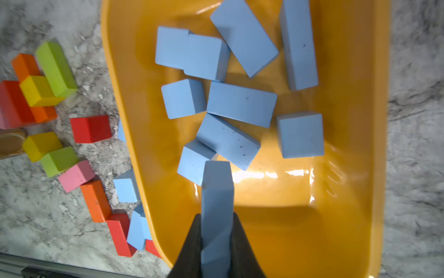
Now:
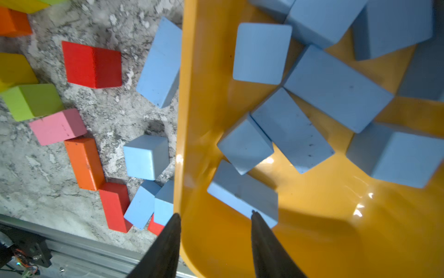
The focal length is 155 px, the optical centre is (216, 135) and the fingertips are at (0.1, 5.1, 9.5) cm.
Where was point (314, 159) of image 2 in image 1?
[248, 157]
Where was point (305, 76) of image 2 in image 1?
[216, 102]
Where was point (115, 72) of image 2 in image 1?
[105, 129]
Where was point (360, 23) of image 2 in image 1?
[237, 58]
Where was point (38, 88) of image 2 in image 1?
[61, 151]
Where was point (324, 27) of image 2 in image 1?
[204, 73]
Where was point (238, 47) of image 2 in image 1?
[163, 98]
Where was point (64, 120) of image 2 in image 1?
[78, 170]
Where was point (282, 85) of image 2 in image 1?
[206, 111]
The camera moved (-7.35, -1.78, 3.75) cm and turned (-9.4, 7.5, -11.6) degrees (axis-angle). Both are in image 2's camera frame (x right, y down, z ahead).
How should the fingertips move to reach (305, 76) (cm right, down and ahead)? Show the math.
Match in image 1: (216, 102)
Lens distortion: small
Without the rotation = (216, 102) rotated by (9.4, -7.5, 11.6) degrees = (205, 73)
Disparity in x = 205 - 305 = -100 px
Pixels from centre = 205 - 216 = -11 px
Depth = (focal length * move right - pixels from centre * move ahead) / disparity = (155 * (-7.35) - (-11) * 3.75) / (-100) = (-1139.25 - (-41.25)) / (-100) = -1098 / (-100) = 11.0 cm
Right of the camera ~ 6.3 cm
Down from the camera ~ -3.8 cm
From the fingertips = (right, down, depth) - fingertips = (6.3, -3.8, 11.0) - (0.1, 5.1, 9.5) = (6.2, -8.9, 1.5) cm
Is that point where the fingertips would close? no
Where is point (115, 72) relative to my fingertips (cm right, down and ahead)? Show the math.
Match in image 1: (105, 129)
Lens distortion: small
Without the rotation = (105, 129) rotated by (9.4, -7.5, 11.6) degrees = (73, 73)
Disparity in x = 73 - 115 = -42 px
Pixels from centre = 73 - 216 = -143 px
Depth = (focal length * move right - pixels from centre * move ahead) / disparity = (155 * (-7.35) - (-143) * 3.75) / (-42) = (-1139.25 - (-536.25)) / (-42) = -603 / (-42) = 14.4 cm
Right of the camera ~ -9.4 cm
Down from the camera ~ -5.4 cm
From the fingertips = (right, down, depth) - fingertips = (-9.4, -5.4, 14.4) - (0.1, 5.1, 9.5) = (-9.5, -10.5, 4.9) cm
Is that point where the fingertips would close? no
